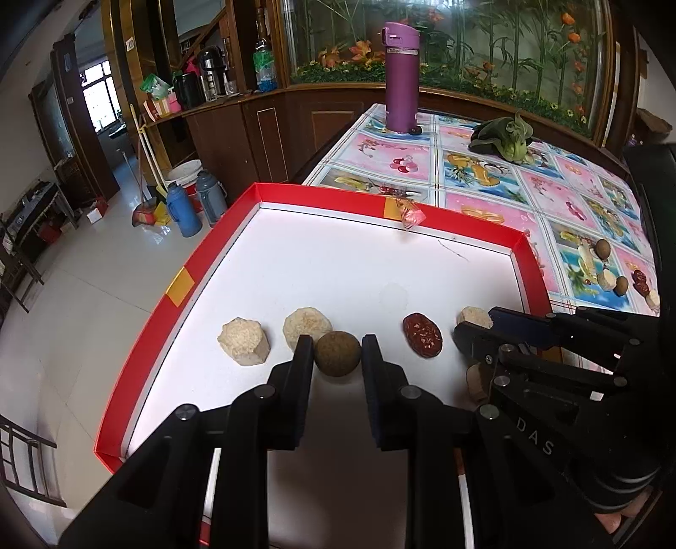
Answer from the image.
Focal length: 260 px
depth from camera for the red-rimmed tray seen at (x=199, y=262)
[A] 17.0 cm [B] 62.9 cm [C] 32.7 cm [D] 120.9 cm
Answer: A
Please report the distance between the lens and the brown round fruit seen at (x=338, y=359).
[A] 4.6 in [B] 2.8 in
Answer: A
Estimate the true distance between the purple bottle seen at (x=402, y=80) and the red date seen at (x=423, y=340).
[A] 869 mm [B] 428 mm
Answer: B
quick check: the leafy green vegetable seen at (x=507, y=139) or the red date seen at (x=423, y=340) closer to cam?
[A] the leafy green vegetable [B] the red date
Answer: B
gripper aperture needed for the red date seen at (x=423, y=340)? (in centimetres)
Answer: 2.0 cm
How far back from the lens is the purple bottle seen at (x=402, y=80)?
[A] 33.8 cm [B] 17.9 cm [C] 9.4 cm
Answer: A
